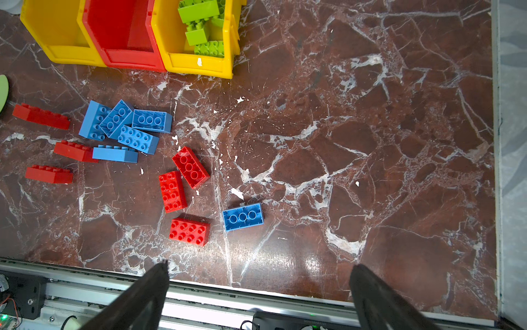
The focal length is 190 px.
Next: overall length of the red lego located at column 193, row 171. 6.7 centimeters.
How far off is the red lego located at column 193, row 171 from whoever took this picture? 32.2 centimeters.
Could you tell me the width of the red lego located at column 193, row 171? 3.9 centimeters.
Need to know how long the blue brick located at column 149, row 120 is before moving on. 7.3 centimeters.
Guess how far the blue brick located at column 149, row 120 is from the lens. 34.1 centimeters.
